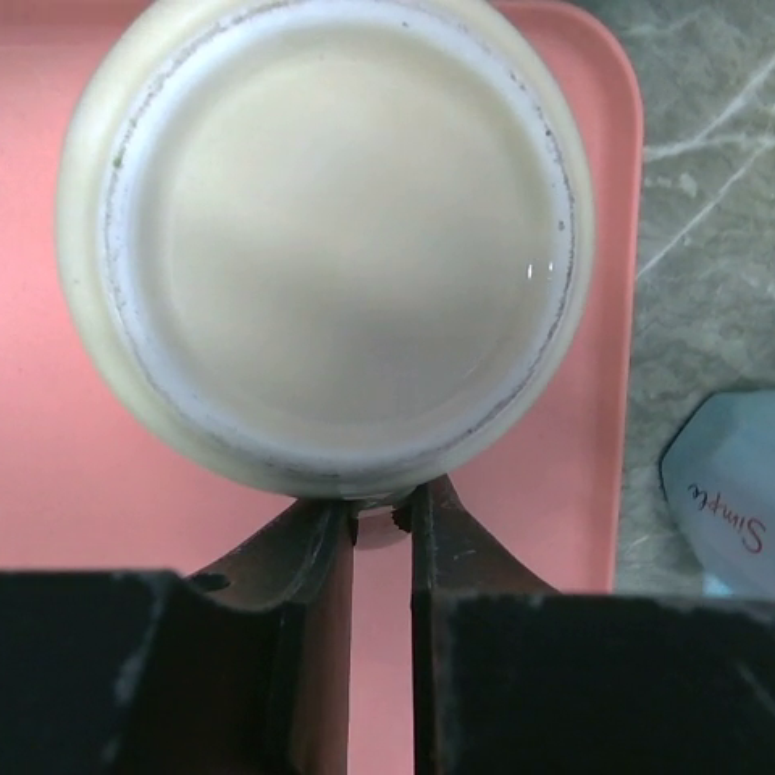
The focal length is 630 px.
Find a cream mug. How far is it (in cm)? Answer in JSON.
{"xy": [326, 201], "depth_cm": 9.5}
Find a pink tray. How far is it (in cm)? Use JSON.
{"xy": [28, 472], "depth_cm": 17.0}
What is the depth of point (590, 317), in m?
0.207
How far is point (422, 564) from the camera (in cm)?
8.4
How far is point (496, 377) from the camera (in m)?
0.107
